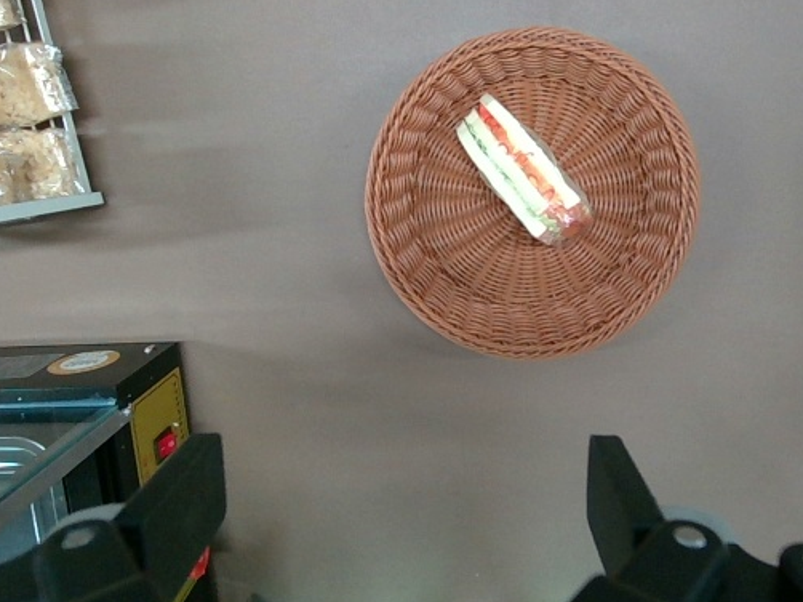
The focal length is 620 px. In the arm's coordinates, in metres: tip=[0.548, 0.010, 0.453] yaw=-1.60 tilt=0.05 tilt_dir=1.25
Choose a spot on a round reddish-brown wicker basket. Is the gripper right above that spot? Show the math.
Round reddish-brown wicker basket: pixel (405, 183)
Where the gripper would land: (464, 230)
Offset right in the picture ≈ -0.054 m
Offset up in the picture ≈ 0.046 m
Picture right, in the arm's axes = (cos(yaw), sin(yaw)) = (cos(-1.60), sin(-1.60)) = (-0.029, -1.000)
Picture up, in the arm's axes = (-sin(yaw), cos(yaw)) = (1.000, -0.029)
Move = offset right * picture right + offset up * picture up = -0.054 * (-0.029, -1.000) + 0.046 * (1.000, -0.029) = (0.048, 0.053) m
New position = tip + move = (0.548, 0.010) + (0.048, 0.053) = (0.596, 0.063) m
Distance to move = sqrt(0.048^2 + 0.053^2) = 0.072 m
Lined up (within 0.02 m)? 0.072 >= 0.02, so no
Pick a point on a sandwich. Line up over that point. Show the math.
Sandwich: pixel (520, 168)
Where the gripper would land: (464, 230)
Offset right in the picture ≈ 0.049 m
Offset up in the picture ≈ 0.060 m
Picture right, in the arm's axes = (cos(yaw), sin(yaw)) = (cos(-1.60), sin(-1.60)) = (-0.029, -1.000)
Picture up, in the arm's axes = (-sin(yaw), cos(yaw)) = (1.000, -0.029)
Move = offset right * picture right + offset up * picture up = 0.049 * (-0.029, -1.000) + 0.060 * (1.000, -0.029) = (0.059, -0.051) m
New position = tip + move = (0.548, 0.010) + (0.059, -0.051) = (0.607, -0.041) m
Distance to move = sqrt(0.059^2 + (-0.051)^2) = 0.078 m
Lined up already (within 0.02 m)? 0.078 >= 0.02, so no
